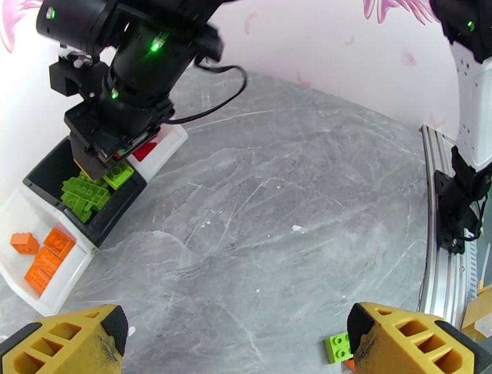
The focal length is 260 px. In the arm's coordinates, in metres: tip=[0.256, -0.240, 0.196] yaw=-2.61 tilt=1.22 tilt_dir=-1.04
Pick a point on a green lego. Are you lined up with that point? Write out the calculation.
Green lego: at (337, 347)
Going straight down, the gripper lands at: (241, 361)
Gap right in the picture: about 0.103 m
Gap up in the picture: about 0.003 m
Picture right, in the arm's axes = (cos(yaw), sin(yaw)) = (cos(-2.61), sin(-2.61)) = (-0.862, -0.507)
Picture up, in the arm's axes = (-sin(yaw), cos(yaw)) = (0.507, -0.862)
Move = gap right * picture right + gap up * picture up = 0.103 * (-0.862, -0.507) + 0.003 * (0.507, -0.862) = (-0.087, -0.055) m
Goal = tip + move = (0.256, -0.240) + (-0.087, -0.055) = (0.169, -0.295) m
Length of the move = sqrt((-0.087)^2 + (-0.055)^2) = 0.103 m
Lined up (within 0.02 m)? 0.103 >= 0.02, so no
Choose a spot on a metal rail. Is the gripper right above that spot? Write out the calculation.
Metal rail: at (443, 277)
Going straight down, the gripper lands at: (241, 361)
Gap right in the picture: about 0.311 m
Gap up in the picture: about 0.067 m
Picture right, in the arm's axes = (cos(yaw), sin(yaw)) = (cos(-2.61), sin(-2.61)) = (-0.862, -0.507)
Picture up, in the arm's axes = (-sin(yaw), cos(yaw)) = (0.507, -0.862)
Move = gap right * picture right + gap up * picture up = 0.311 * (-0.862, -0.507) + 0.067 * (0.507, -0.862) = (-0.234, -0.215) m
Goal = tip + move = (0.256, -0.240) + (-0.234, -0.215) = (0.022, -0.455) m
Length of the move = sqrt((-0.234)^2 + (-0.215)^2) = 0.318 m
Lined up (within 0.02 m)? 0.318 >= 0.02, so no
